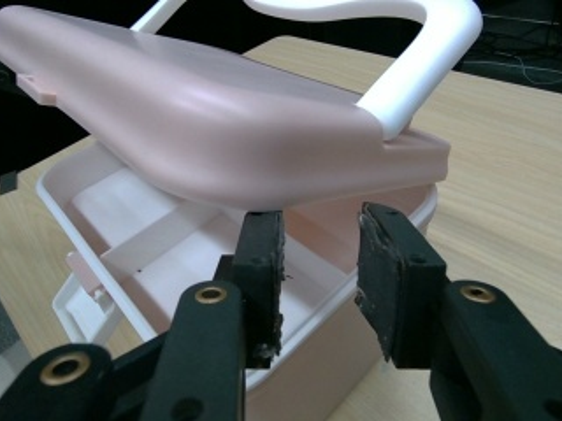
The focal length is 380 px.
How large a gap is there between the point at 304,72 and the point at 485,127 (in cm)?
28.6

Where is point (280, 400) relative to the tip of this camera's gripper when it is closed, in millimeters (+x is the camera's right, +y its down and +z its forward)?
(-11, 75, 50)

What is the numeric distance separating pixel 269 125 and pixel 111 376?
0.06m

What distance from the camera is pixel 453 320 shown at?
2.54 inches

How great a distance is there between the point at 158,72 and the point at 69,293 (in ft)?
0.53

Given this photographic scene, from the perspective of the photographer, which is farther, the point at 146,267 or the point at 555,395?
the point at 146,267

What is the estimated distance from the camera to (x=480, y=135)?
42.4 centimetres

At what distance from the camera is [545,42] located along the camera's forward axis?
1.75 m

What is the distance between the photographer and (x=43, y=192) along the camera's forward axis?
0.24 meters

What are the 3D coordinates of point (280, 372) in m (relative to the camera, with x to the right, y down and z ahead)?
(0.000, 0.062, 0.145)

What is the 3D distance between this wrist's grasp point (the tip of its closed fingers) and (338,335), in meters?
0.08

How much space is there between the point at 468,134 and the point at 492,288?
41.3cm

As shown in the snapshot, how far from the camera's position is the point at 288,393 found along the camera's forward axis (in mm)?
166

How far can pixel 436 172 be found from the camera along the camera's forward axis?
0.584ft

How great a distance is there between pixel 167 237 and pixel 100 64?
0.396ft

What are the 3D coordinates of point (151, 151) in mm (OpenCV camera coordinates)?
(-33, -15, 99)

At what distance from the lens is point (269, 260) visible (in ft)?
0.25

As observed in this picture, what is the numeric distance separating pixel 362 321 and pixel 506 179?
266 mm

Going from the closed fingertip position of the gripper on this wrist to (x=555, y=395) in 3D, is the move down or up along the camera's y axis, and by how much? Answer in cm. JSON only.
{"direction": "down", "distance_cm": 1.7}

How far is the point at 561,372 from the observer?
0.05m

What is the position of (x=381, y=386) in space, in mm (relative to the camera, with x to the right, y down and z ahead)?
(67, 117, 252)

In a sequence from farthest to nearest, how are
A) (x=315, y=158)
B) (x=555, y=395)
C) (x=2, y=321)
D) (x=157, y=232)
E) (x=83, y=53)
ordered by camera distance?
(x=2, y=321), (x=157, y=232), (x=83, y=53), (x=315, y=158), (x=555, y=395)

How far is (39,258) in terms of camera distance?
38.7cm

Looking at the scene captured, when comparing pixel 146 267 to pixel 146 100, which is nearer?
pixel 146 100

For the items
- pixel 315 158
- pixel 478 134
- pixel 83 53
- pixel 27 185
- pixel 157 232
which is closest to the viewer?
pixel 315 158

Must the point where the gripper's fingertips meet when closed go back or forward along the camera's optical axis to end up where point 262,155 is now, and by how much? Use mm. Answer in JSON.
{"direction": "back", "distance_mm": 22}

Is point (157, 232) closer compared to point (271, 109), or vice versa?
point (271, 109)
